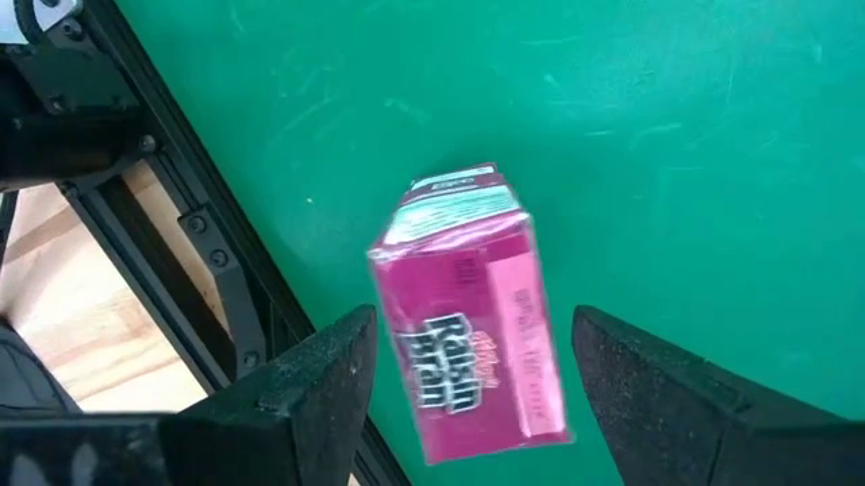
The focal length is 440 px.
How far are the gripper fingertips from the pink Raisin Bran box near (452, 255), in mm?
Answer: 20 millimetres
